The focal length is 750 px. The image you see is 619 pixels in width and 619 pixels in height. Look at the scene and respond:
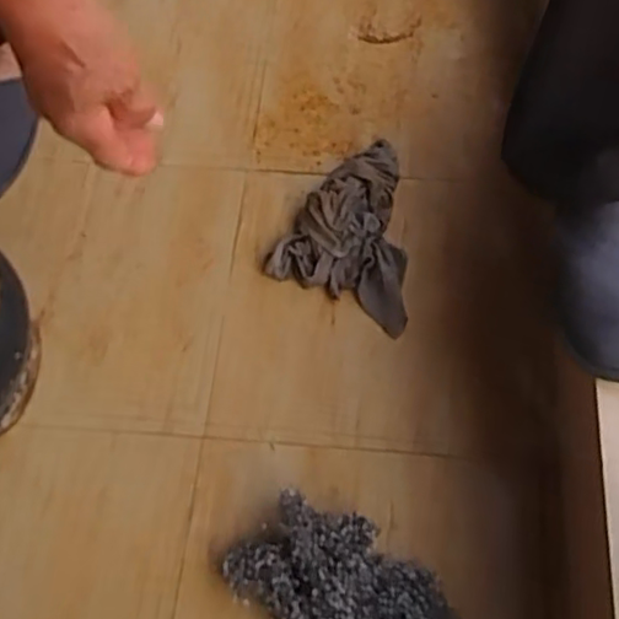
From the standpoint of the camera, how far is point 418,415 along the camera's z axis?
2.224ft

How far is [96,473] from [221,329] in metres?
0.170

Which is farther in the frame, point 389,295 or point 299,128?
point 299,128

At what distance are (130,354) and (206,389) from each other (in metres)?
0.084

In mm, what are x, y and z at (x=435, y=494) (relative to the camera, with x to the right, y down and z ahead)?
(108, 158, 644)

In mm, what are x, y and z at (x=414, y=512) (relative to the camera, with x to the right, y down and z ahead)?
(89, 172, 636)

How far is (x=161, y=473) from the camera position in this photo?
0.667 meters

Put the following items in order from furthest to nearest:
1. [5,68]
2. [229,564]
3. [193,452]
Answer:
[5,68], [193,452], [229,564]

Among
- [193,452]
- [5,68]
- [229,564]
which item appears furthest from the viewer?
[5,68]

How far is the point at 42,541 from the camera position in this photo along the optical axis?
651 millimetres

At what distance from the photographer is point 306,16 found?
0.906 metres

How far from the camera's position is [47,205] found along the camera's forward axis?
0.804 m

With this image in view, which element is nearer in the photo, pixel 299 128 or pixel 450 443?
pixel 450 443

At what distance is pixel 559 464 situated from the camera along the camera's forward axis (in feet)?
2.136

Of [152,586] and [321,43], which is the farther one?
[321,43]

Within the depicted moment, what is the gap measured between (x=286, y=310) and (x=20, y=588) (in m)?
0.329

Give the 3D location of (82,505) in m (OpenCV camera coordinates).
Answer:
(-0.195, 0.169, 0.661)

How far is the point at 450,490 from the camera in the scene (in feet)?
2.115

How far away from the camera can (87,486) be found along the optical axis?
0.667 metres

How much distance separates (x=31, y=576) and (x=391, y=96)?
0.597m

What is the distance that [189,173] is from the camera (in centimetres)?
81.2

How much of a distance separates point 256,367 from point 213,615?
21.4 cm

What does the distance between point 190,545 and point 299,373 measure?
176 millimetres
